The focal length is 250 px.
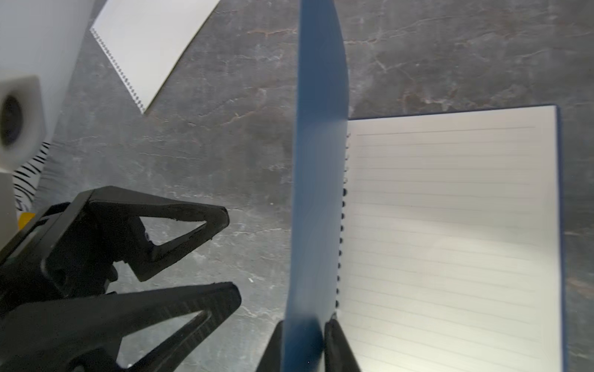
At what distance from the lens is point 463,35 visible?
0.190m

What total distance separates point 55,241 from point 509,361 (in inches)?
10.31

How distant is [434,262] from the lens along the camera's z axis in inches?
6.92

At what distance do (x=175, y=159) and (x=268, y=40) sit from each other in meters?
0.172

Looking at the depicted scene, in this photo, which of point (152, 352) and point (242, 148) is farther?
point (242, 148)

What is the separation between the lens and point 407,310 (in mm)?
179

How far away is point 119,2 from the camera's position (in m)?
0.434

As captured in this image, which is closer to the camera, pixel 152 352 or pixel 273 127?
pixel 152 352

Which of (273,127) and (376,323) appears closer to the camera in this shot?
(376,323)

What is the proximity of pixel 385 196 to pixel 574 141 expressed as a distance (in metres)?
0.120

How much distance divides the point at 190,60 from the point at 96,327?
31.8cm

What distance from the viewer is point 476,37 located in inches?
7.30

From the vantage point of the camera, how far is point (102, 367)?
0.107 m

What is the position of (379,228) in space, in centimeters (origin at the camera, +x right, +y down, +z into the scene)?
(6.6, 3.2, 19.6)

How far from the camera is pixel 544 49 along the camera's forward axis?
0.165 meters

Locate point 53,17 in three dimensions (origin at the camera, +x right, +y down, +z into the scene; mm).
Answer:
(-453, -293, 490)

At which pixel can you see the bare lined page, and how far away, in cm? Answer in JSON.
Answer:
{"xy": [449, 237], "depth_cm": 17.4}

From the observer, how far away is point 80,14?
516mm
